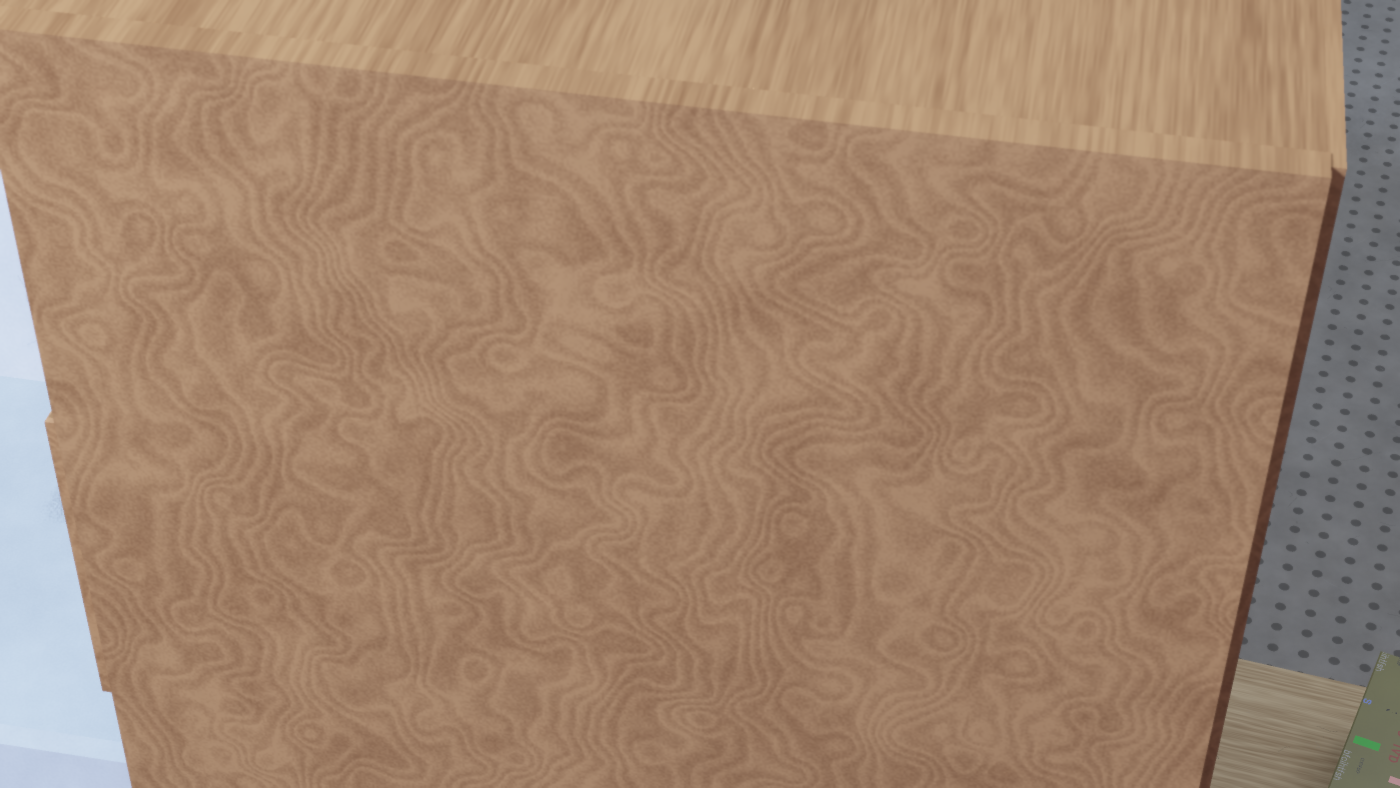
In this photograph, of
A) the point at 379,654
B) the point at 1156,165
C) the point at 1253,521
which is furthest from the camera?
the point at 379,654

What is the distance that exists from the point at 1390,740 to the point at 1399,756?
0.01m

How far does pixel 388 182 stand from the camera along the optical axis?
0.57m

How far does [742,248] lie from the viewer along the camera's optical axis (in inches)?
22.12

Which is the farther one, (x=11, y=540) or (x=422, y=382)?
(x=11, y=540)

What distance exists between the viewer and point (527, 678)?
0.67 metres

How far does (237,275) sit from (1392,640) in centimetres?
200.6

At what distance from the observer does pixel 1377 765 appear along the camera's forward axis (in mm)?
1143

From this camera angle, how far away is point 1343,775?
3.733 feet

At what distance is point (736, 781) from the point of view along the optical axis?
68.1 centimetres

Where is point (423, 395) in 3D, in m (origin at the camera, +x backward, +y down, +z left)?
(-0.610, 0.000, 0.070)

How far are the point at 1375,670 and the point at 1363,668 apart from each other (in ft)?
4.07

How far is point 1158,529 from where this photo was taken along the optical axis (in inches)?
23.34

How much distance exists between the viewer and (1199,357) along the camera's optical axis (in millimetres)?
557

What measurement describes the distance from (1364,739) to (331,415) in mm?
696

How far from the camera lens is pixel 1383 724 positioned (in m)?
1.16

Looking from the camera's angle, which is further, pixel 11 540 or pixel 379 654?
pixel 11 540

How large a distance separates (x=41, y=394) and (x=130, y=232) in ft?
1.51

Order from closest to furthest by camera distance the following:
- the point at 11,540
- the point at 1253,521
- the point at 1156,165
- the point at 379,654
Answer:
the point at 1156,165 < the point at 1253,521 < the point at 379,654 < the point at 11,540

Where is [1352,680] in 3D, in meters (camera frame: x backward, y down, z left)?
(-2.367, 0.283, -0.644)

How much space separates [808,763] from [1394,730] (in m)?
0.58

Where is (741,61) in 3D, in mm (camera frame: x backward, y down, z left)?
(-555, -77, -10)
